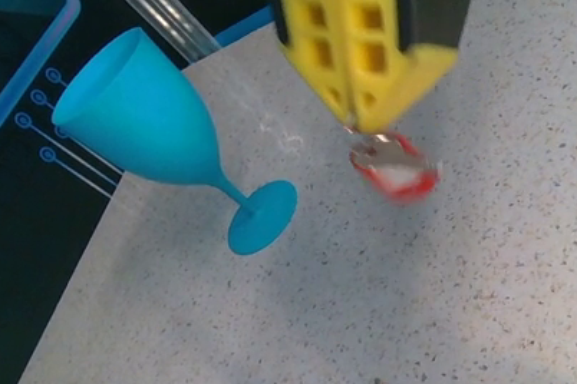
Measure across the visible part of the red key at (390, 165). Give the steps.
True size ≈ 2.0 cm
Edges: (373, 184), (411, 144)
Size in pixels = √((411 - 373)² + (184 - 144)²) = 55 px
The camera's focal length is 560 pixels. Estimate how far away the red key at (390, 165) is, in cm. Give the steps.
Depth = focal length · true size / size in pixels = 560 · 2.0 / 55 = 20.4 cm
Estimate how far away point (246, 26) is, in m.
0.77
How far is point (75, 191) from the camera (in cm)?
65.3
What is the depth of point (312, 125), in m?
0.51
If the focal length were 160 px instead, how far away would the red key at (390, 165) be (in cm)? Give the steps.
Depth = focal length · true size / size in pixels = 160 · 2.0 / 55 = 5.8 cm
